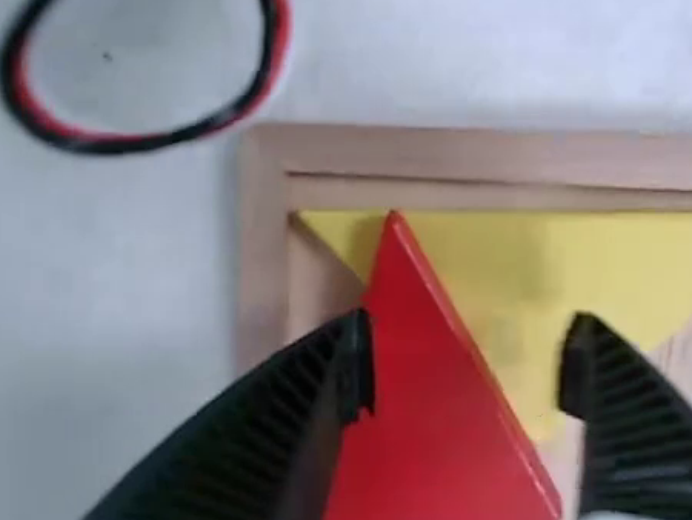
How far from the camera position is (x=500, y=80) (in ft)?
0.516

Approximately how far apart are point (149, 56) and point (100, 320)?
0.066 metres

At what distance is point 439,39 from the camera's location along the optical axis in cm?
15.8

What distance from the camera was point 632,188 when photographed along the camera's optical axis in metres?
0.152

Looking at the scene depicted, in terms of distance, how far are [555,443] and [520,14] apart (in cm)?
10.0

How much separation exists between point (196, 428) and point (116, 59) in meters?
0.102

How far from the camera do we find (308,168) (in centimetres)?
16.1

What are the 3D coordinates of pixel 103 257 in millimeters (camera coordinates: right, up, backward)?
(-60, 1, -177)

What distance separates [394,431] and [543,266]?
4.8 centimetres

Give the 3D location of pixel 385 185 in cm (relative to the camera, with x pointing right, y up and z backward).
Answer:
(0.9, 1.7, -16.0)

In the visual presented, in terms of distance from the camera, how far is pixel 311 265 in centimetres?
16.6

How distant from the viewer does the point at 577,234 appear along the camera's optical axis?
149 millimetres

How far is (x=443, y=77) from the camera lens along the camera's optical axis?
0.158m

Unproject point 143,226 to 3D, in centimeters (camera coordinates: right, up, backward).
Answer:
(-4.9, 0.8, -17.4)

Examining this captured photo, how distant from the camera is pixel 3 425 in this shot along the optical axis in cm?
18.5

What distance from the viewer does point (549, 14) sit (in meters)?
0.154

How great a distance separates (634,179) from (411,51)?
57mm

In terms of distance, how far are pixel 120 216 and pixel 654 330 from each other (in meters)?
0.127

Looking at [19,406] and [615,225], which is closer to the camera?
[615,225]
